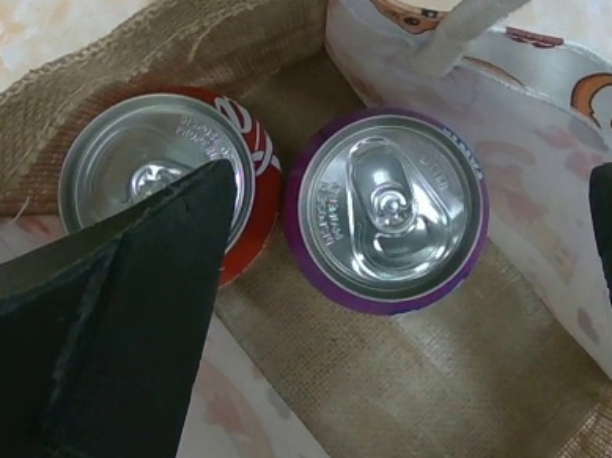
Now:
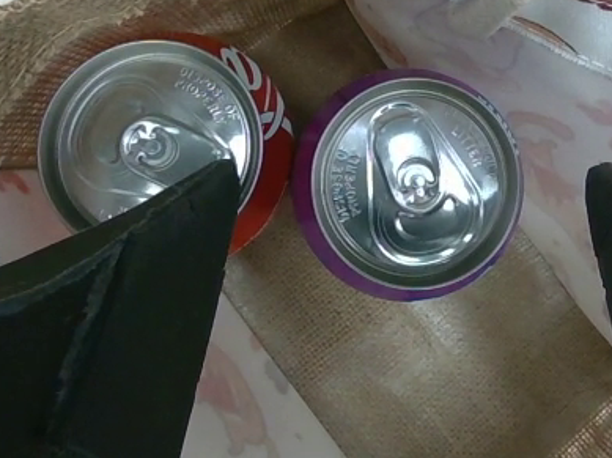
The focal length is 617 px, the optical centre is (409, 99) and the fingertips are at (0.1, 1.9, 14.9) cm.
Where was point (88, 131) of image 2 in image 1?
[101, 176]
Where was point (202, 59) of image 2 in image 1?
[198, 108]
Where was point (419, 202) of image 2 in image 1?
[394, 223]
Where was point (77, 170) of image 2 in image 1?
[92, 211]
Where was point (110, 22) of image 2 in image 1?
[120, 80]
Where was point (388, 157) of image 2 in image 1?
[365, 186]
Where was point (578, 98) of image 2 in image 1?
[532, 125]
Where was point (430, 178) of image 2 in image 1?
[403, 202]
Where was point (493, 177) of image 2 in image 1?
[458, 198]
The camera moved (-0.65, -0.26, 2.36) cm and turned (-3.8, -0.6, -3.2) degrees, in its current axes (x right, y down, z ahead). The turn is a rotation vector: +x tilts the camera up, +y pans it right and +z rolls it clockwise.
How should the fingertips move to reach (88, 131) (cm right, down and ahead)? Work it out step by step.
In image 1: (101, 176)
Lens distortion: small
Without the rotation = (101, 176) rotated by (3.8, 0.6, 3.2) degrees = (108, 118)
Shift in x = 108 - 88 = 20 px
Pixels from centre = 108 - 409 = -301 px
Depth = (focal length * move right - pixels from centre * move ahead) / shift = (617 * (-0.65) - (-301) * 2.36) / 20 = (-401.05 - (-710.36)) / 20 = 309.31 / 20 = 15.5 cm
Right of the camera = (x - centre x) * depth / focal length = (88 - 409) * 15.5 / 617 = -8.1 cm
Down from the camera = (y - centre y) * depth / focal length = (131 - 99) * 15.5 / 617 = 0.8 cm
Offset = (right, down, depth) - fingertips = (-8.1, 0.8, 15.5) - (0.1, 1.9, 14.9) = (-8.2, -1.1, 0.6) cm
Between the fingers? no
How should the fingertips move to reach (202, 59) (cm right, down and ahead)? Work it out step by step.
In image 1: (198, 108)
Lens distortion: small
Without the rotation = (198, 108) rotated by (3.8, 0.6, 3.2) degrees = (206, 56)
Shift in x = 206 - 202 = 4 px, too small to triangulate
Depth by eye: about 15.5 cm
Right of the camera = (x - centre x) * depth / focal length = (202 - 409) * 15.5 / 617 = -5.2 cm
Down from the camera = (y - centre y) * depth / focal length = (59 - 99) * 15.5 / 617 = -1.0 cm
Offset = (right, down, depth) - fingertips = (-5.2, -1.0, 15.5) - (0.1, 1.9, 14.9) = (-5.3, -2.9, 0.6) cm
Between the fingers? no
